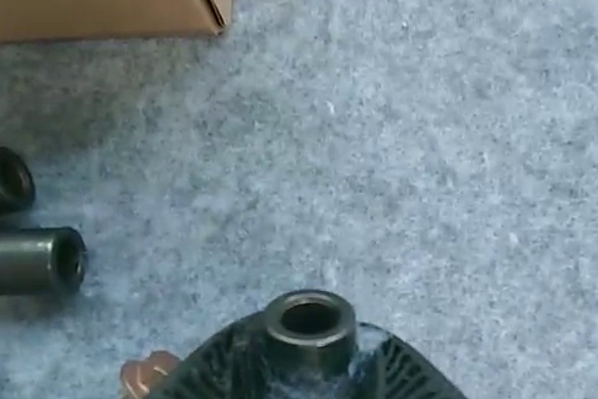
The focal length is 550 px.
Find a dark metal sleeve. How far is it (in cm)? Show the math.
Pixel: (20, 262)
Opposite edges: (28, 230), (30, 293)
Size in the image = sqrt((30 - 28)^2 + (293 - 230)^2) = 63 px
True size ≈ 1.6 cm
Distance from the camera = focal length * true size / size in the image = 550 * 1.6 / 63 = 14.0 cm
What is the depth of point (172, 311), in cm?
15.3
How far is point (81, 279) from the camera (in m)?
0.15
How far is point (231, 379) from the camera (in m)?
0.10
